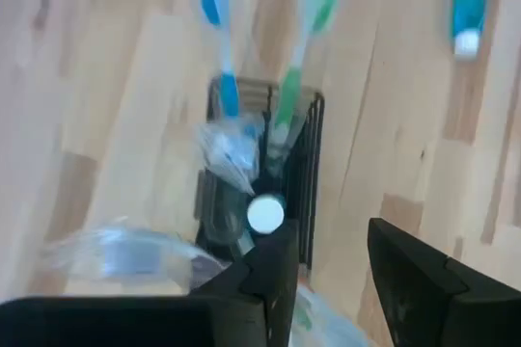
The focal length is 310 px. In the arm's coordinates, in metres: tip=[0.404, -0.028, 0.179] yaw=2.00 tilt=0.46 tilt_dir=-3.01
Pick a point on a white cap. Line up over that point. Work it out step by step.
White cap: at (467, 38)
Going straight down, the gripper lands at: (290, 213)
Error right in the image ≈ 0.182 m
Error up in the image ≈ 0.181 m
Image right, in the arm's axes = (cos(yaw), sin(yaw)) = (cos(2.00), sin(2.00)) = (-0.416, 0.909)
Image up, in the arm's axes = (-sin(yaw), cos(yaw)) = (-0.909, -0.416)
Move = error right * image right + error up * image up = 0.182 * (-0.416, 0.909) + 0.181 * (-0.909, -0.416) = (-0.240, 0.090) m
Goal = tip + move = (0.404, -0.028) + (-0.240, 0.090) = (0.164, 0.062) m
Length of the move = sqrt((-0.240)^2 + 0.090^2) = 0.256 m
Already lined up (within 0.02 m)? 0.256 >= 0.02, so no
